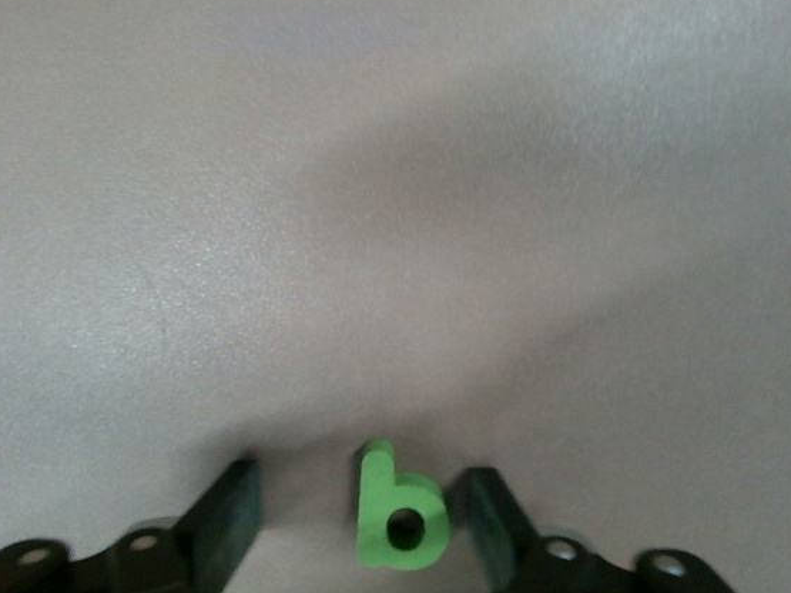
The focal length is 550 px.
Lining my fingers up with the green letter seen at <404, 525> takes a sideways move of 1.1 centimeters to the right.
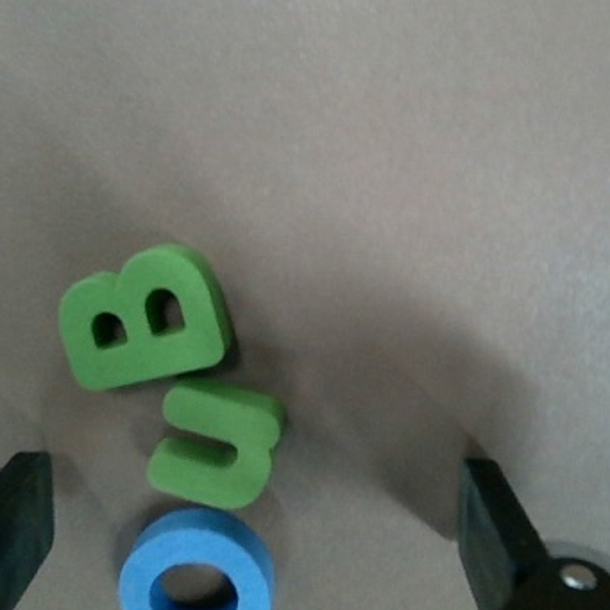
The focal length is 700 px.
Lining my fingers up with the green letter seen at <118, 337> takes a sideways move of 2.7 centimeters to the left.
